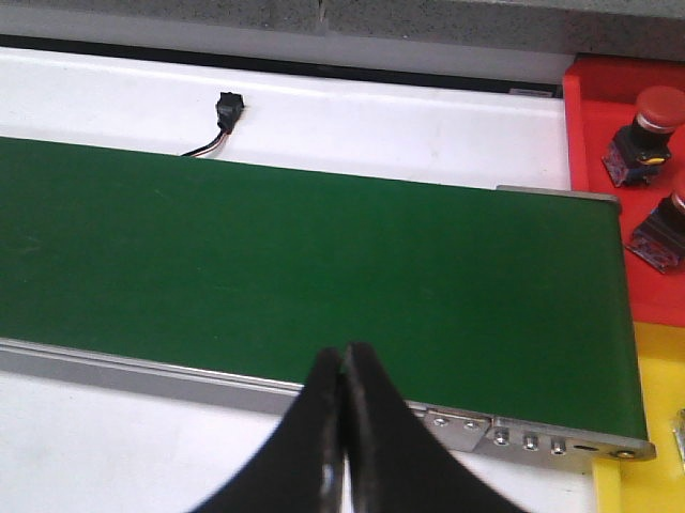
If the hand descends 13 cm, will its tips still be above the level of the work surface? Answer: Yep
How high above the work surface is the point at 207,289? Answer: ~7 cm
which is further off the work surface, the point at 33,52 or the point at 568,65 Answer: The point at 568,65
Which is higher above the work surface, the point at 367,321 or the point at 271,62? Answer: The point at 367,321
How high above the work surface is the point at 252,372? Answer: ~7 cm
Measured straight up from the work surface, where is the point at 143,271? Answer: ~7 cm
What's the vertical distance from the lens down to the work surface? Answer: ~34 cm
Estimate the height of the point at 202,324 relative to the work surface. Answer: ~7 cm
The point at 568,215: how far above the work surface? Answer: ~7 cm
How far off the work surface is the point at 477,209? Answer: ~7 cm
